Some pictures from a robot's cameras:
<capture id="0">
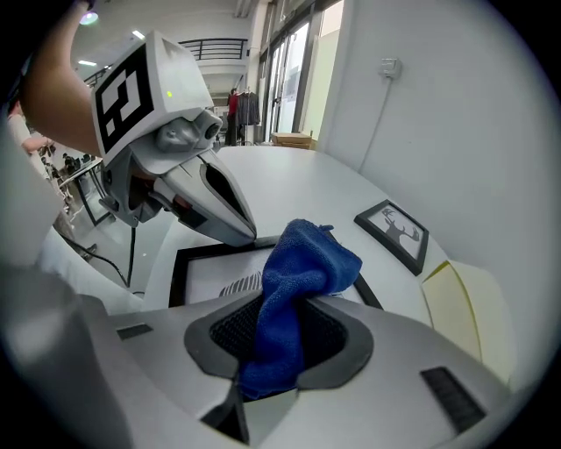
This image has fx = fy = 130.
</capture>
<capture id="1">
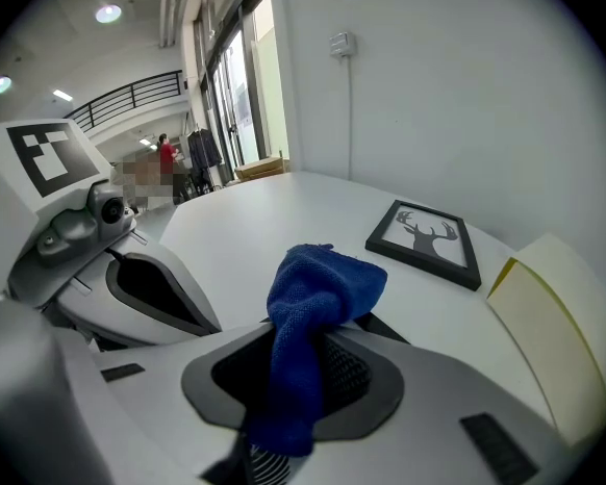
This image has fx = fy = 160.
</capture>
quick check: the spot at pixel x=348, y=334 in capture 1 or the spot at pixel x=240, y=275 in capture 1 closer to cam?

the spot at pixel x=348, y=334 in capture 1

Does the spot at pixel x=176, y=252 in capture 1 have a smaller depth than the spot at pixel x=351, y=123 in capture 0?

yes

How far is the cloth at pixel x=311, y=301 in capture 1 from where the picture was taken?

9.2 cm

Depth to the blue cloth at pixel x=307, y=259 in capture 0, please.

10.2 cm

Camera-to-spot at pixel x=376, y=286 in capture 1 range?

11.3 cm

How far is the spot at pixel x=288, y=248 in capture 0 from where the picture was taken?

10.6 cm

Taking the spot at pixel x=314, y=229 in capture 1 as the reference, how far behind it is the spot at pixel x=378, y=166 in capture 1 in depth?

22.0 cm

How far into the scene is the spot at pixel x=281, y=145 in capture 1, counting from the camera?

137.9 cm

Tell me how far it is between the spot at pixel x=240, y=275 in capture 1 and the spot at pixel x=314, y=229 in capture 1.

14.1 cm

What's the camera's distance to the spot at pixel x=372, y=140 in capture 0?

46.3 cm

